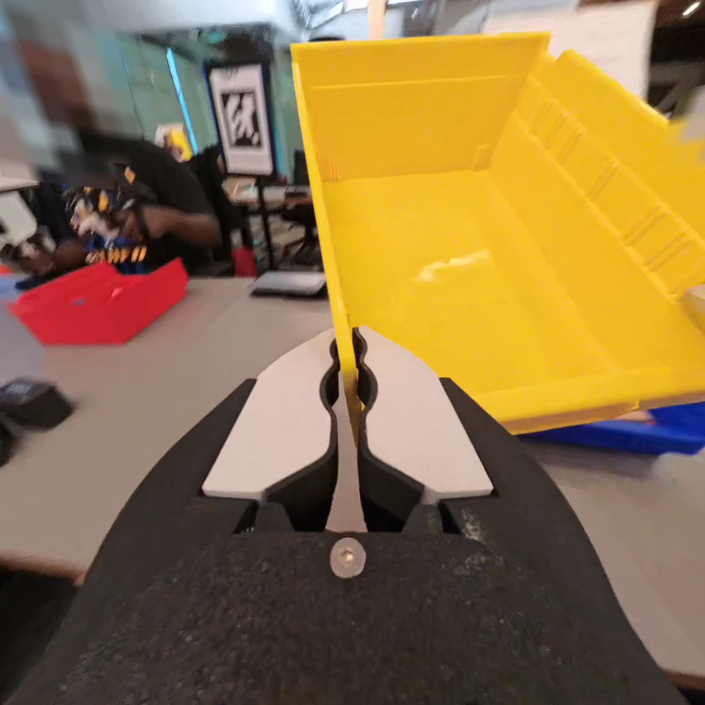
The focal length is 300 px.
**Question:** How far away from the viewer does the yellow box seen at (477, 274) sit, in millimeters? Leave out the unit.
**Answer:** 260

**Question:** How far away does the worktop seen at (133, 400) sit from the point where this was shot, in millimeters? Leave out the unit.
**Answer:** 451

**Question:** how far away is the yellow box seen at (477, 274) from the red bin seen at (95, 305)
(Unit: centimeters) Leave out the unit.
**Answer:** 68.0

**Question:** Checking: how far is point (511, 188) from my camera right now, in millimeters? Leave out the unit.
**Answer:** 296

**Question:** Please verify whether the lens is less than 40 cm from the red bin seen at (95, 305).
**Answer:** no

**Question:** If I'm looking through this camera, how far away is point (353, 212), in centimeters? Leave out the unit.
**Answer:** 28.6

